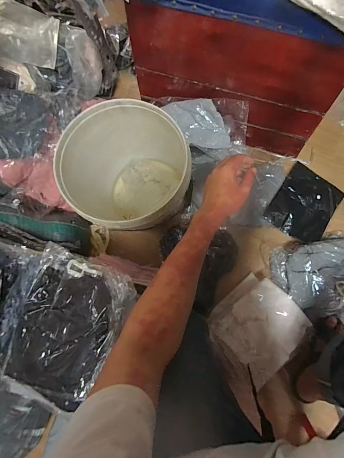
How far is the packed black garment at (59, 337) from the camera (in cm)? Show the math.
Edges: (88, 261), (24, 384)
Real size ≈ 28.5 cm
Size in pixels = √((88 - 24)² + (384 - 261)²) = 139 px
Focal length ≈ 260 px
Distance from the camera = focal length × real size / size in pixels = 260 × 28.5 / 139 = 53.3 cm
